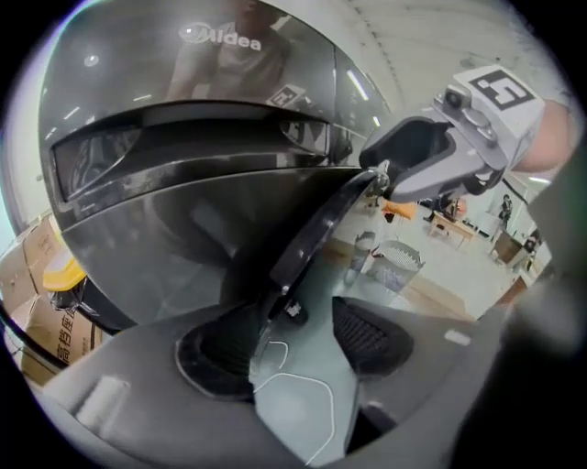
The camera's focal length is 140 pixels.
Query: Could you estimate how far pixel (289, 199) is from the camera in metres?
Result: around 0.110m
Query: Could you estimate how far pixel (248, 250) is from the camera in metres?
Result: around 0.102m
Query: Could you estimate how far pixel (193, 291) is from the camera in metres?
Result: around 0.080m
Query: Could you estimate how far pixel (420, 255) is from the camera in metres?
Result: around 0.803m
Query: Could you estimate how far pixel (414, 179) is from the camera in metres?
Result: around 0.091m
Query: Could you estimate how far pixel (217, 228) is from the camera in metres?
Result: around 0.077m
Query: Estimate the camera's range to pixel (197, 195). Use metres.
Result: around 0.061m
